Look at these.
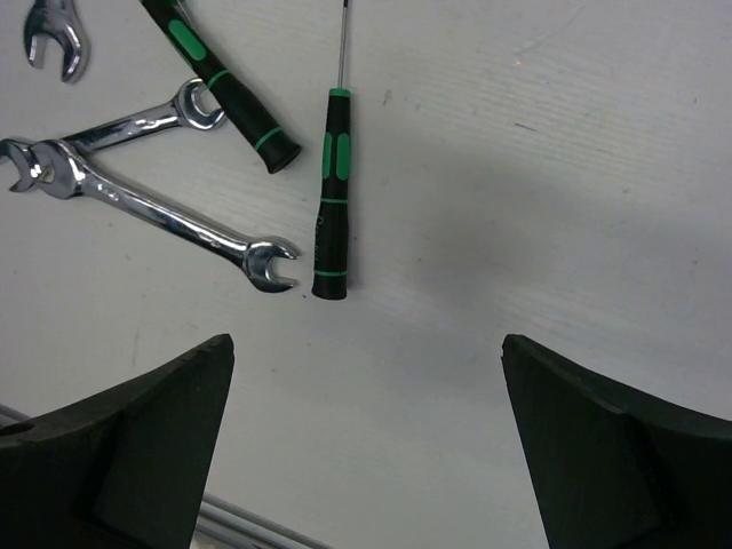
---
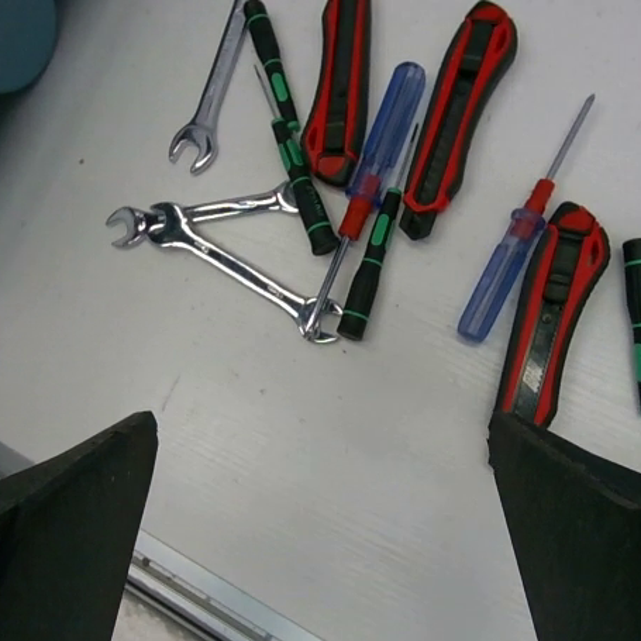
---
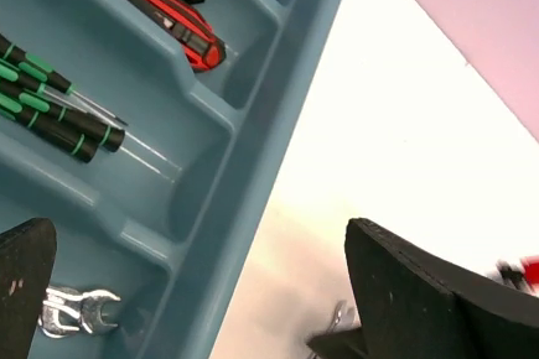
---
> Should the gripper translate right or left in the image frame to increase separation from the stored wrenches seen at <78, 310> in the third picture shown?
right
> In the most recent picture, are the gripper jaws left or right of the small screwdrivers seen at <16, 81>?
right
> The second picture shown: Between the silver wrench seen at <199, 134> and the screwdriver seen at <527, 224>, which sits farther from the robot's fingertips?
silver wrench
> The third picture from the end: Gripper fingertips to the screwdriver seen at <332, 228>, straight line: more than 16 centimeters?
No.
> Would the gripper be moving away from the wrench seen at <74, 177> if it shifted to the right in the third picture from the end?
Yes.
